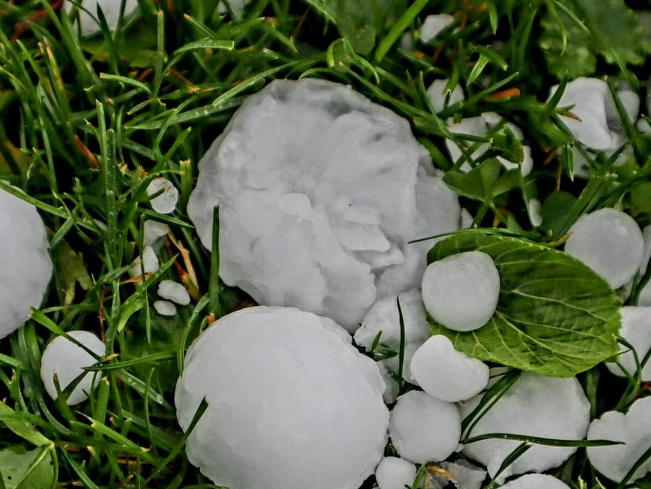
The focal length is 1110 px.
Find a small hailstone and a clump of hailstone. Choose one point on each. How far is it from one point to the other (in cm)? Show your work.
Small hailstone: pixel (530, 419), depth ~ 29.0 cm
Clump of hailstone: pixel (320, 199), depth ~ 29.9 cm
Gap across the image ~ 8.0 cm
Depth gap = 29.9 - 29.0 = 0.9 cm
Total distance = sqrt(gap across the image**2 + depth gap**2) = sqrt(8.0**2 + 0.9**2) = 8.1 cm
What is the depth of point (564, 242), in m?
0.306
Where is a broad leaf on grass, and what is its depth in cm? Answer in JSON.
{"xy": [538, 309], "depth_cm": 29.2}
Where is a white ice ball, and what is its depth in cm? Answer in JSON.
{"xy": [607, 244], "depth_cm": 29.6}
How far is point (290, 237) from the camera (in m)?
0.295
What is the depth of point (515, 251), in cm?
29.1
